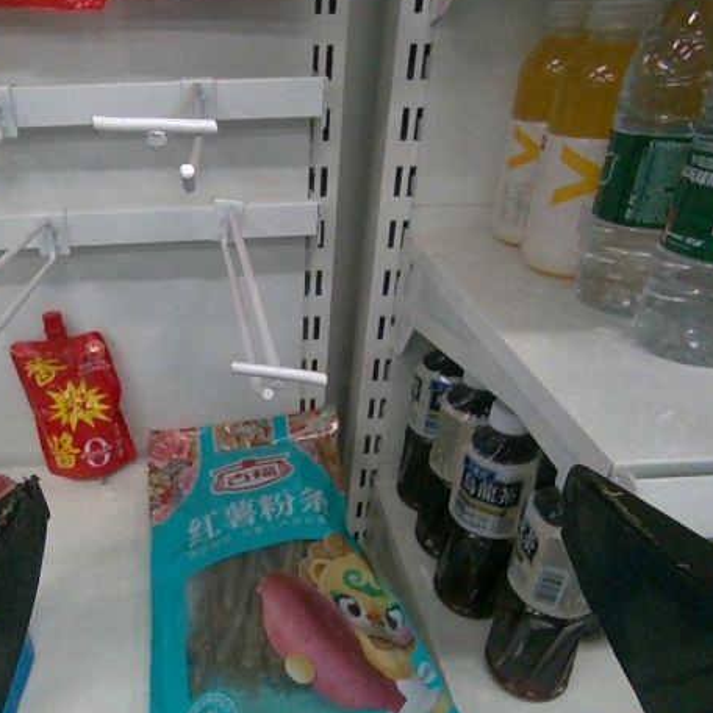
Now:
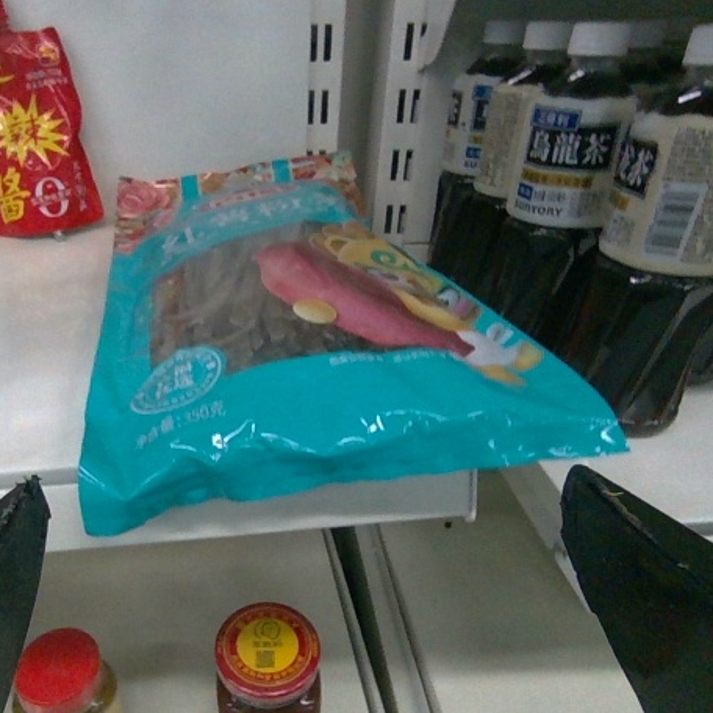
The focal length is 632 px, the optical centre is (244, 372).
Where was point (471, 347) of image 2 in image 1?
[404, 699]
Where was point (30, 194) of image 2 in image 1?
[80, 451]
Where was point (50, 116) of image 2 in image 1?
[96, 391]
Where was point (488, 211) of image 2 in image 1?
[438, 487]
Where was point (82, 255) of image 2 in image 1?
[123, 506]
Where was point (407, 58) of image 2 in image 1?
[380, 338]
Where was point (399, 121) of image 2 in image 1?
[374, 379]
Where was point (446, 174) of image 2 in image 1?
[410, 430]
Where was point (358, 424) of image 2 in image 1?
out of view
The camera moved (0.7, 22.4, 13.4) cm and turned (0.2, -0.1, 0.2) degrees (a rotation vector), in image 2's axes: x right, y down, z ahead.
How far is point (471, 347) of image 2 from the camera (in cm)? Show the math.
Same point in image 1: (404, 699)
Lens distortion: small
With the camera's turn undone = (404, 699) rotated by (-0.2, 0.1, -0.2) degrees = (407, 701)
Parallax in y = 701 - 347 = 354 px
Pixels from centre = 701 - 372 = 329 px
Depth = (focal length * move down - pixels from centre * move ahead) / parallax = (632 * 22.4 - 329 * 13.4) / 354 = (14156.8 - 4408.6) / 354 = 9748.2 / 354 = 27.5 cm
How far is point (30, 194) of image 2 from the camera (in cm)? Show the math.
Same point in image 1: (80, 451)
Lens distortion: small
With the camera's turn undone = (80, 451) rotated by (-0.2, 0.1, -0.2) degrees = (81, 454)
Parallax in y = 454 - 194 = 260 px
Pixels from centre = 454 - 372 = 82 px
Depth = (focal length * move down - pixels from centre * move ahead) / parallax = (632 * 22.4 - 82 * 13.4) / 260 = (14156.8 - 1098.8) / 260 = 13058 / 260 = 50.2 cm
